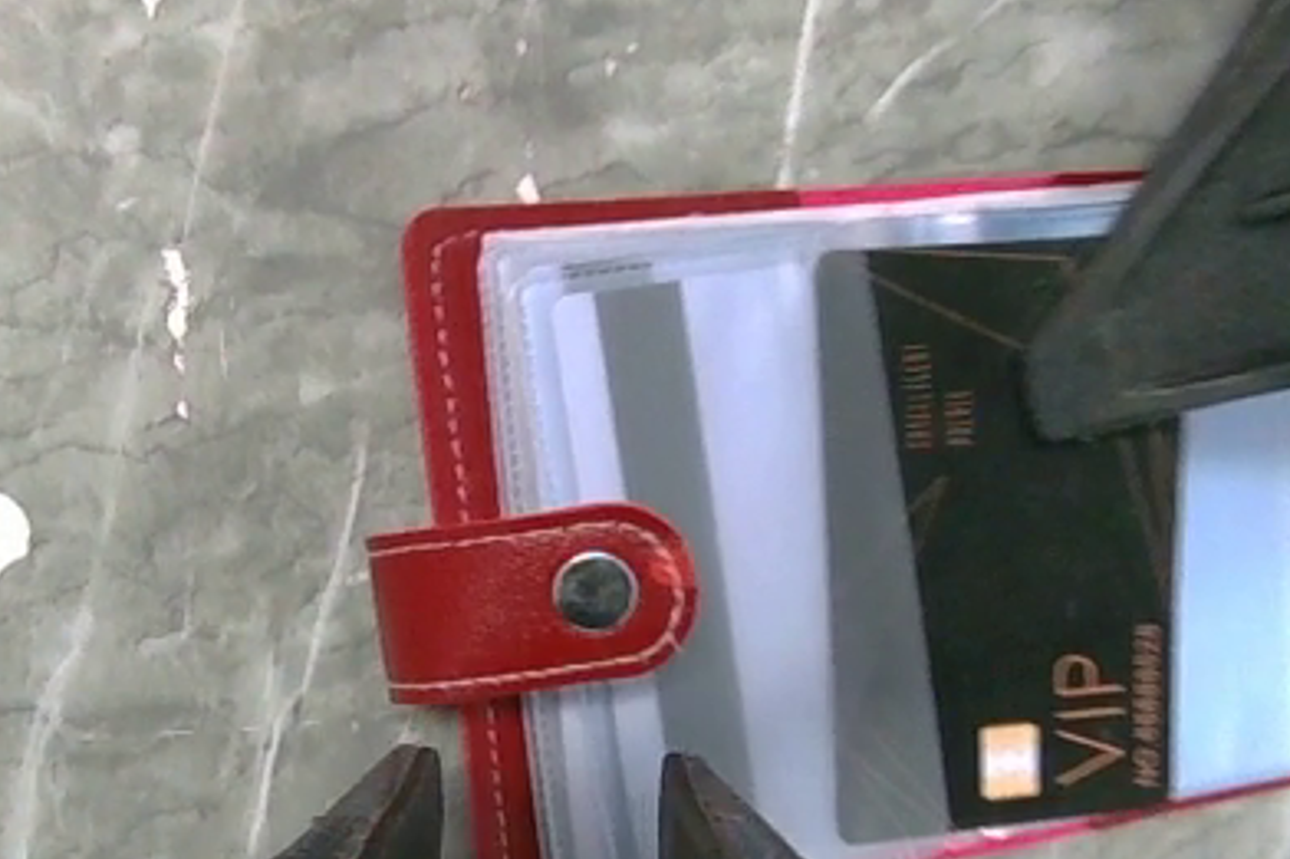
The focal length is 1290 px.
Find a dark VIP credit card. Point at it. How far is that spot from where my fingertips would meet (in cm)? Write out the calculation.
Where the fingertips would meet: at (570, 783), depth ≈ 14.9 cm
Dark VIP credit card: at (1041, 538), depth ≈ 18.9 cm
Ahead = object depth − fingertip depth = 18.9 − 14.9 = 4.0 cm
Right of the fingertips ≈ 7.0 cm
Down from the fingertips ≈ -3.1 cm
Distance = √(ahead² + right² + down²) = √(4.0² + 7.0² + (-3.1)²) = 8.6 cm
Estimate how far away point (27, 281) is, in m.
0.155
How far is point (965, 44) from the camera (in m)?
0.192
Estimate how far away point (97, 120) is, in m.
0.156
